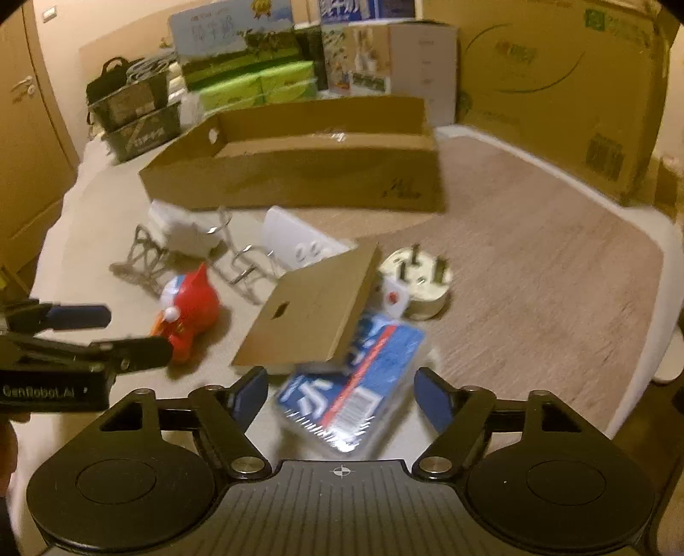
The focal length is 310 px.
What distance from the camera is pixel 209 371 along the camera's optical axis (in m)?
0.20

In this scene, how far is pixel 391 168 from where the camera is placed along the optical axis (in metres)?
0.27

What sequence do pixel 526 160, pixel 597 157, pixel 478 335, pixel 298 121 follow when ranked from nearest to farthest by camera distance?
pixel 478 335
pixel 597 157
pixel 526 160
pixel 298 121

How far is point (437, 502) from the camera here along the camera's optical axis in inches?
1.84

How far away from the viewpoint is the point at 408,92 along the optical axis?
1.308 feet

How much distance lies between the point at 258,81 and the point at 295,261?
0.53 meters

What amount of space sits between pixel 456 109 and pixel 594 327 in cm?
43.8

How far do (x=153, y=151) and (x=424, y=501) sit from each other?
74.8 centimetres

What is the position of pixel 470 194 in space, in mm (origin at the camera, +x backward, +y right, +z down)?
(-312, 137, -109)

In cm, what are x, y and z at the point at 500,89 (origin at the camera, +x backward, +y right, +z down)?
(-36.0, 23.7, -30.9)

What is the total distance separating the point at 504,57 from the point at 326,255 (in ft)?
1.34

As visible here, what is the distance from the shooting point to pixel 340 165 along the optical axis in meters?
0.27

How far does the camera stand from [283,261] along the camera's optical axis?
0.826ft

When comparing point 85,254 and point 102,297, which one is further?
point 85,254

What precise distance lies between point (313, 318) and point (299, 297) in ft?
0.11

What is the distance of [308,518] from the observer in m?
0.04

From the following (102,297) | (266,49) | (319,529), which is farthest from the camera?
(266,49)

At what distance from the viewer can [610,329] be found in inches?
7.19

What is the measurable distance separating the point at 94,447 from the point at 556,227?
1.200ft

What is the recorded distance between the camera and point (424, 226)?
0.923 ft

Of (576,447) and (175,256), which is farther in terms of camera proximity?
(175,256)

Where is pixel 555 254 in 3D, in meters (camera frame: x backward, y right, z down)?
(-0.242, 0.193, -0.038)

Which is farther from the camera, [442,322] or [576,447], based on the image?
[442,322]
